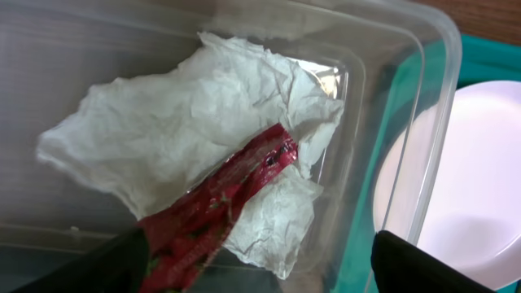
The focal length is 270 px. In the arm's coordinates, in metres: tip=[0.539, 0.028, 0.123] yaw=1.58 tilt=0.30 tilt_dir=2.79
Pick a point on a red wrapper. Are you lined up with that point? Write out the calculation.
Red wrapper: at (187, 230)
Going straight down, the gripper lands at: (247, 178)
Gap right in the picture ≈ -0.038 m
Gap up in the picture ≈ -0.034 m
Picture right, in the arm's axes = (cos(yaw), sin(yaw)) = (cos(1.58), sin(1.58)) = (-0.009, 1.000)
Picture up, in the arm's axes = (-sin(yaw), cos(yaw)) = (-1.000, -0.009)
Move = gap right · picture right + gap up · picture up = -0.038 · (-0.009, 1.000) + (-0.034) · (-1.000, -0.009) = (0.034, -0.038) m
Goal = tip + move = (0.539, 0.028) + (0.034, -0.038) = (0.573, -0.010) m
Distance to move = √(0.034² + (-0.038)²) = 0.051 m
Lined up (within 0.02 m)? 0.051 ≥ 0.02, so no
